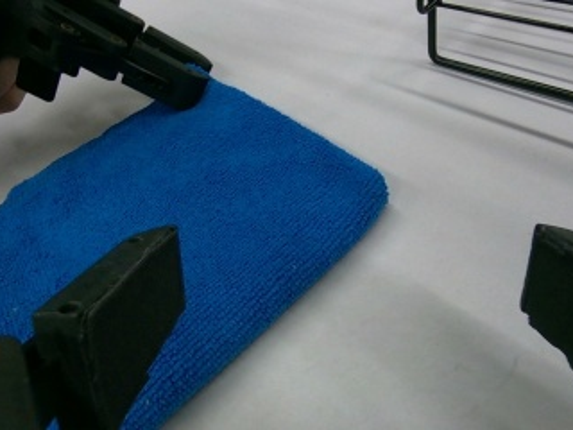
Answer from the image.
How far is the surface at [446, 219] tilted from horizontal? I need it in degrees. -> 0
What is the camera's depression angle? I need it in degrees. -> 51
